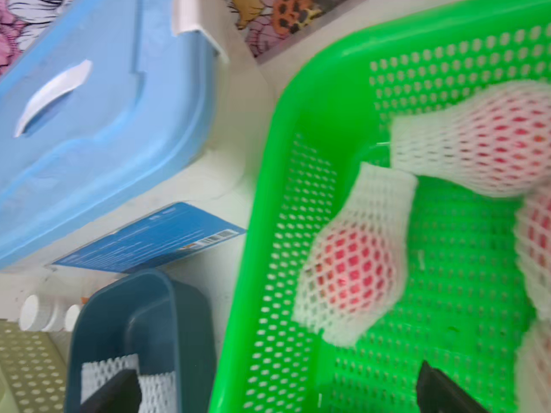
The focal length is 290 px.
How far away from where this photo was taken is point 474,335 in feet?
0.667

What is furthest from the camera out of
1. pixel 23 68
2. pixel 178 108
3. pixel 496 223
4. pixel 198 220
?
pixel 23 68

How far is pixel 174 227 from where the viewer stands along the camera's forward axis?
0.279m

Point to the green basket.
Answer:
[275, 169]

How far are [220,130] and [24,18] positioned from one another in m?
0.381

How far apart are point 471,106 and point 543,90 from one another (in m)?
0.036

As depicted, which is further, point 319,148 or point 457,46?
point 319,148

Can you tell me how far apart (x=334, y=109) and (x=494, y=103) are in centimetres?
11.4

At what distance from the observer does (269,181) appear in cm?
21.9

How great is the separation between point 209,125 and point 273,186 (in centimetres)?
7.1

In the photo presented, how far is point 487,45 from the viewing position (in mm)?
192

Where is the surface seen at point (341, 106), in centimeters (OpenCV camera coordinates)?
(5.8, -8.1, 25.5)

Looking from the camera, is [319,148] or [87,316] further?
[87,316]

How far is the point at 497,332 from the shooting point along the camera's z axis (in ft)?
0.648

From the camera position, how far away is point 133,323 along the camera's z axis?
1.241ft

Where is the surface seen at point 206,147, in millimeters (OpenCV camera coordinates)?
(-44, -35, 184)

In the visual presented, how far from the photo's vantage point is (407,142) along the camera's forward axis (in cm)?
20.2

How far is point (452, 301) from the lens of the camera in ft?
0.708
